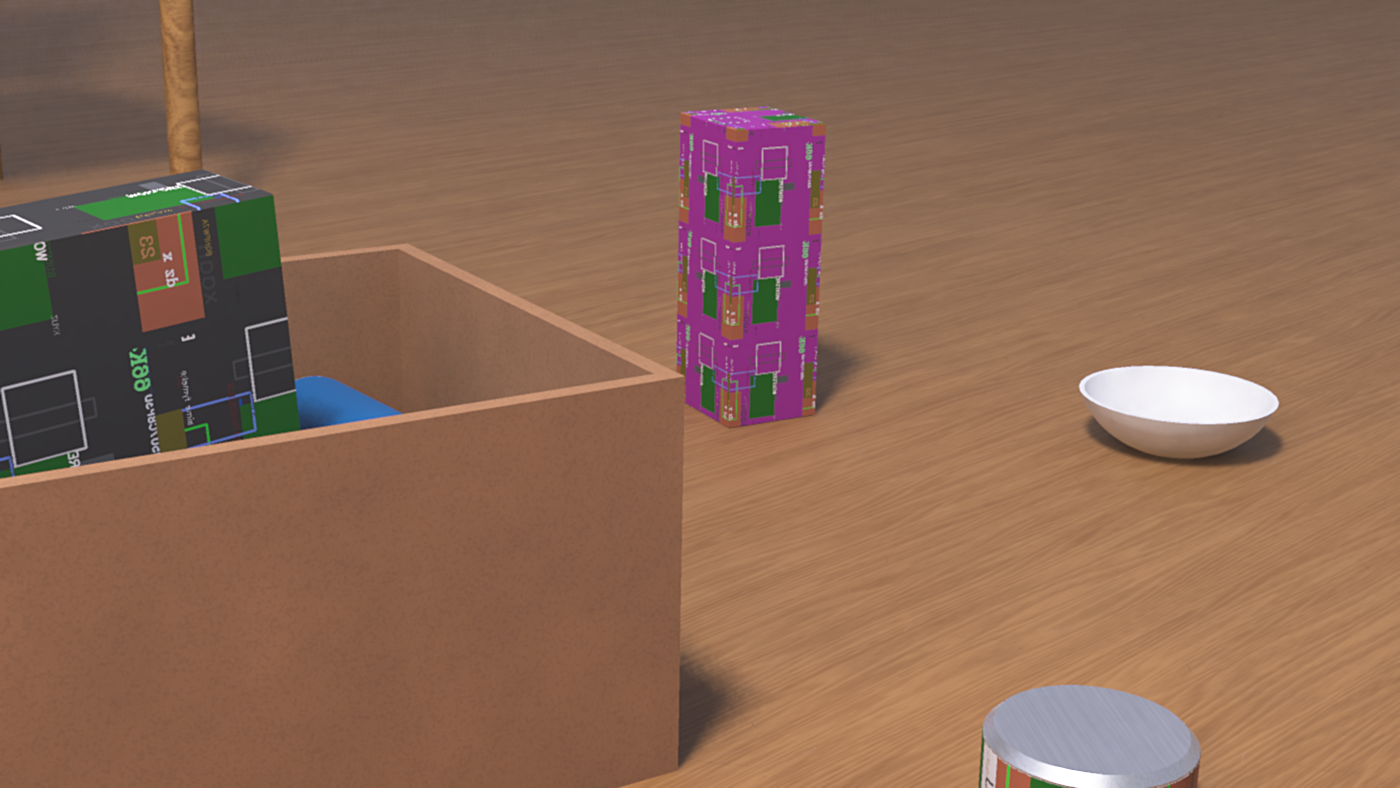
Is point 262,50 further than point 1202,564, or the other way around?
point 262,50

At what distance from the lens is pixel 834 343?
141.9 centimetres

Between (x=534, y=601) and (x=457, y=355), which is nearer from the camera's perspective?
(x=534, y=601)

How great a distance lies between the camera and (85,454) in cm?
74.0

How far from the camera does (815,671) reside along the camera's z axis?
0.884 meters

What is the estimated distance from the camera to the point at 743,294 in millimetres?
1200

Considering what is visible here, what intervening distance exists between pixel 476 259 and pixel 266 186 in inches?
15.30

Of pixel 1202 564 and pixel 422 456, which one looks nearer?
pixel 422 456

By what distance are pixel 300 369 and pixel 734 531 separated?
0.261m

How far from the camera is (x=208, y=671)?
0.665 m

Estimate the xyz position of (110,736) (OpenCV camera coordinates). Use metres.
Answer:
(-0.200, 0.116, 0.652)

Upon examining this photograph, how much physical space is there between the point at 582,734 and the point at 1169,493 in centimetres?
49.1

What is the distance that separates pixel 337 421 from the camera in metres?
0.838

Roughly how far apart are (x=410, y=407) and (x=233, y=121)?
1462 mm

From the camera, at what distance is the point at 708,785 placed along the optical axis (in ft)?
2.560

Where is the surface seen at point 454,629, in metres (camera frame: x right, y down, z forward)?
(-0.092, 0.088, 0.715)

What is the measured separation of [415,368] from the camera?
0.942 m
